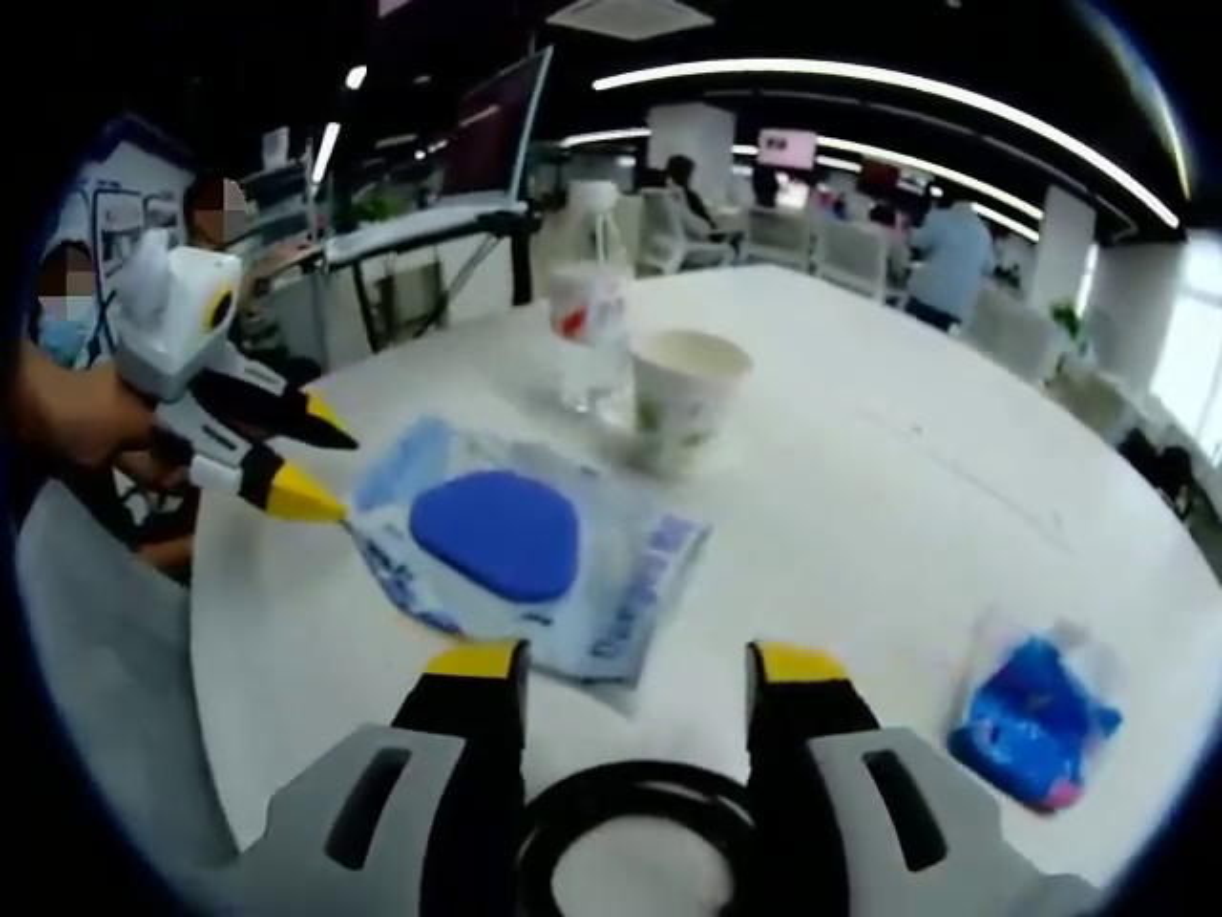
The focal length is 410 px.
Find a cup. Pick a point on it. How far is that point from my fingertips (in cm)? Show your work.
Where the fingertips would meet: pixel (661, 630), depth ≈ 12.8 cm
Cup: pixel (694, 386), depth ≈ 21.3 cm
Forward = object depth − fingertip depth = 21.3 − 12.8 = 8.5 cm
Right of the fingertips ≈ 2.4 cm
Down from the fingertips ≈ -9.7 cm
Distance = √(forward² + right² + down²) = √(8.5² + 2.4² + (-9.7)²) = 13.1 cm
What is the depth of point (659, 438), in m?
0.245
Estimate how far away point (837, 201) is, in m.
2.473
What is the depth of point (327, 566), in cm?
19.0
